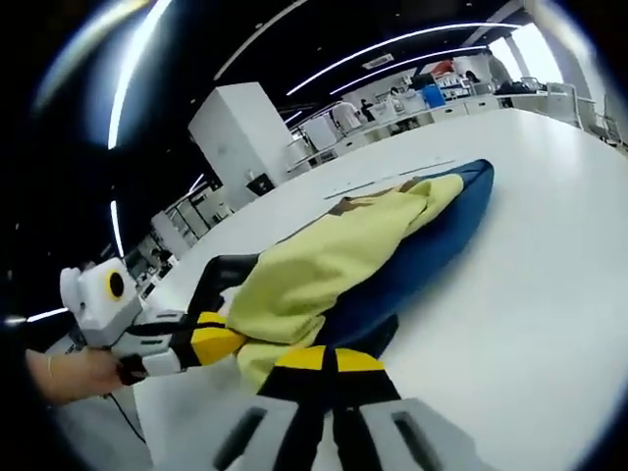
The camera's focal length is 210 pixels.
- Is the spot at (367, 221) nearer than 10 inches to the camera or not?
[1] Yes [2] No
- [1] Yes
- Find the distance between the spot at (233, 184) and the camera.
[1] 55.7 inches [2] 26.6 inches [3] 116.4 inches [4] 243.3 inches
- [3] 116.4 inches
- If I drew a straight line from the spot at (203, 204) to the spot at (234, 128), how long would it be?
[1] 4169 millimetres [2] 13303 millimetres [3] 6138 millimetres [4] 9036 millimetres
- [1] 4169 millimetres
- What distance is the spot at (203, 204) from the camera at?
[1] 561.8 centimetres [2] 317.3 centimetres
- [1] 561.8 centimetres
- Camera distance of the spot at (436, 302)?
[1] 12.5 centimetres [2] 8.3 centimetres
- [1] 12.5 centimetres
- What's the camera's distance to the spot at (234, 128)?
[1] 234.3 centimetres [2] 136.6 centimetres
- [1] 234.3 centimetres
